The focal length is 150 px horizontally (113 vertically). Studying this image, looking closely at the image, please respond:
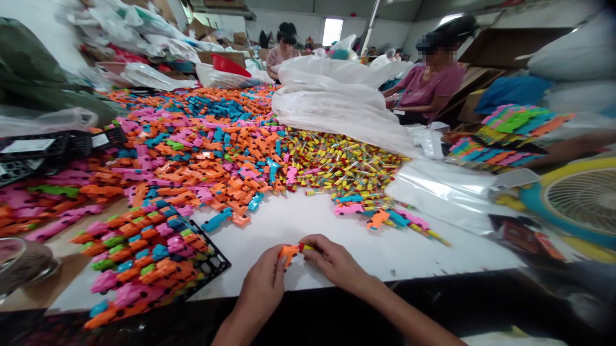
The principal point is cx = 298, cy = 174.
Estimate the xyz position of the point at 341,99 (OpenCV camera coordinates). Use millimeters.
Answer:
(189, -444, 681)

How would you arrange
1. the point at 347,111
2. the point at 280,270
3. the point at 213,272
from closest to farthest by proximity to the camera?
the point at 280,270 < the point at 213,272 < the point at 347,111

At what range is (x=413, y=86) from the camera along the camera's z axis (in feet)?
3.732

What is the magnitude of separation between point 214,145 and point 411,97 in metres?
1.460

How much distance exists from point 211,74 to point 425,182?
1.890 m

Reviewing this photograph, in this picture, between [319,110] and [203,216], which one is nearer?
[203,216]

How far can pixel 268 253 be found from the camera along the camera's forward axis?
0.857 ft

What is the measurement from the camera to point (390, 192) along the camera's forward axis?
459 millimetres

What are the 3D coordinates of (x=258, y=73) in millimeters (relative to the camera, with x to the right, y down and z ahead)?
(-413, -1369, 1555)

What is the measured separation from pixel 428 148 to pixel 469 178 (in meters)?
0.249

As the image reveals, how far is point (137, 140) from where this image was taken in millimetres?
483

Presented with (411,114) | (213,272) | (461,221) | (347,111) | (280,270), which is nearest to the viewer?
(280,270)

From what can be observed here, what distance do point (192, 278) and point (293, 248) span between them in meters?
0.164

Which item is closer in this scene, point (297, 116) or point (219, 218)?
point (219, 218)

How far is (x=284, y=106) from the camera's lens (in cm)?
59.5

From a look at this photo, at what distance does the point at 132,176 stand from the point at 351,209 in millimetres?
640

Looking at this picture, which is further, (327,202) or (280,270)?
(327,202)

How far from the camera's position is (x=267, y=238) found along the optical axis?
357mm

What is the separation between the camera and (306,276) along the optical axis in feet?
0.984

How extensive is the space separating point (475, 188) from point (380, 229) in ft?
1.355

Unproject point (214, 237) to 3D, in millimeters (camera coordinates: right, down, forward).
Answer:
(-194, 190, 350)

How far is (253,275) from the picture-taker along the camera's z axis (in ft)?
0.781

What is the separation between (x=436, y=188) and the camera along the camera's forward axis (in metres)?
0.482
